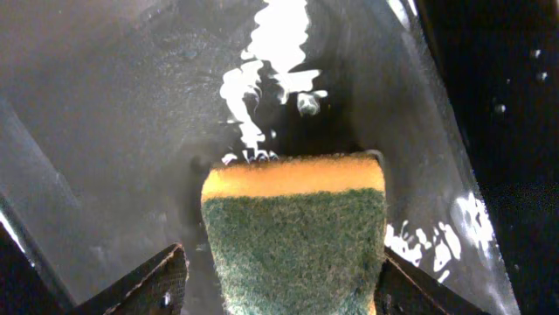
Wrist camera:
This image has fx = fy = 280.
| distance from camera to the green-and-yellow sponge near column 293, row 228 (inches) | 3.2 |
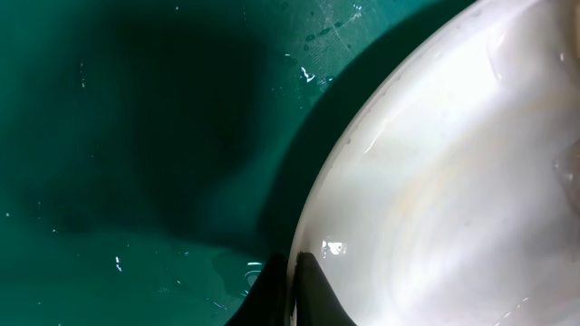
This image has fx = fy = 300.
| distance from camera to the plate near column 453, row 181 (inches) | 3.9 |
